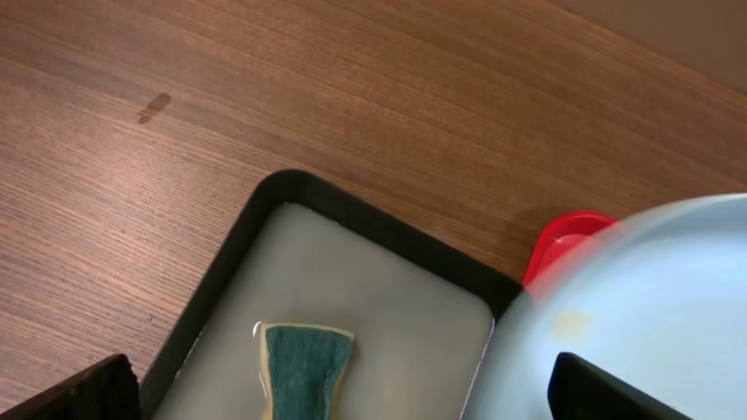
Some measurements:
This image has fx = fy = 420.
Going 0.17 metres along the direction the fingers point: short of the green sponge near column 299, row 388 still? no
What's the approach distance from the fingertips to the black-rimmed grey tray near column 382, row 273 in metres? approx. 0.169 metres
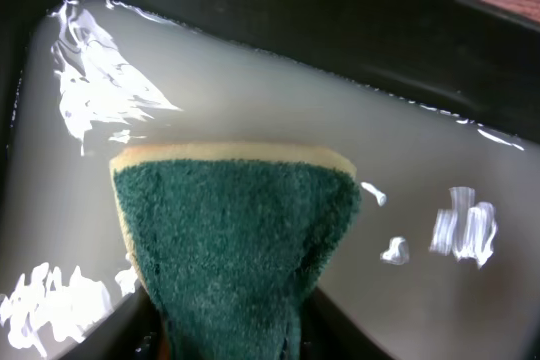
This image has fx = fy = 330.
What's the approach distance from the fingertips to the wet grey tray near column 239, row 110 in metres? approx. 0.018 metres
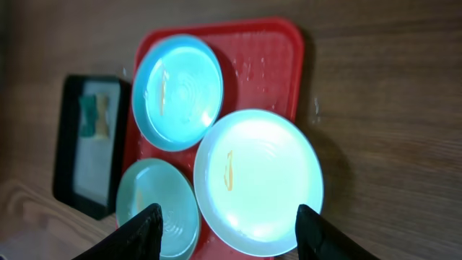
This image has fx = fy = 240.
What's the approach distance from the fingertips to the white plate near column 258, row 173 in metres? approx. 0.195 metres
